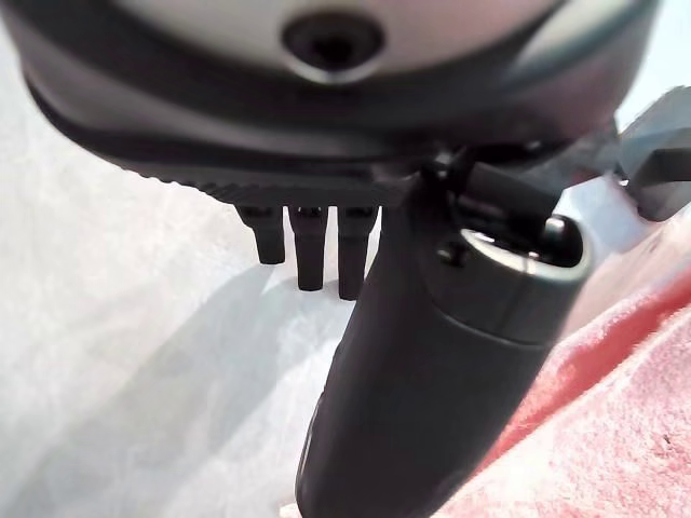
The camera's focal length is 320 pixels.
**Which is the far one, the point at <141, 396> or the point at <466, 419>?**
the point at <141, 396>

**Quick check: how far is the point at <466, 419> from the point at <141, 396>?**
about 0.278 m

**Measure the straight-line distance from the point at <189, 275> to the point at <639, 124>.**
about 0.293 m

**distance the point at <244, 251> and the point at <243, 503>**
about 0.228 m

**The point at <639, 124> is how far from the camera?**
about 0.178 m

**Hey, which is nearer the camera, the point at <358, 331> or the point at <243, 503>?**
the point at <358, 331>

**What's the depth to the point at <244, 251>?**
about 0.224 m

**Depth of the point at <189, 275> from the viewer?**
about 0.230 m

